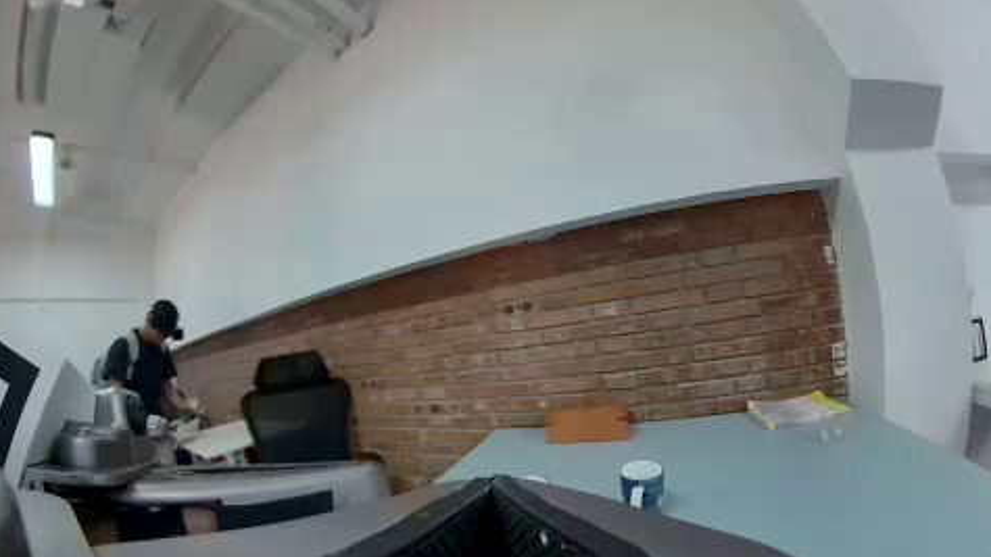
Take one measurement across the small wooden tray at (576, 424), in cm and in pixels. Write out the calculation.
Actual size: about 23.7 cm
Edge pixels: (545, 426), (626, 422)
Size in the image = sqrt((626 - 545)^2 + (426 - 422)^2) = 81 px
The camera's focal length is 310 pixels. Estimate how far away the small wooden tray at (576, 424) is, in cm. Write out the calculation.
Distance from the camera = focal length * actual size / size in the image = 310 * 23.7 / 81 = 90.7 cm
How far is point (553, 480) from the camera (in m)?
0.69
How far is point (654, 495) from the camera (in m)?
0.46
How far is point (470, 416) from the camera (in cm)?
120.8
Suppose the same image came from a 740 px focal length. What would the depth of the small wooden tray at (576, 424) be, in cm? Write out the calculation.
Distance from the camera = focal length * actual size / size in the image = 740 * 23.7 / 81 = 216.5 cm
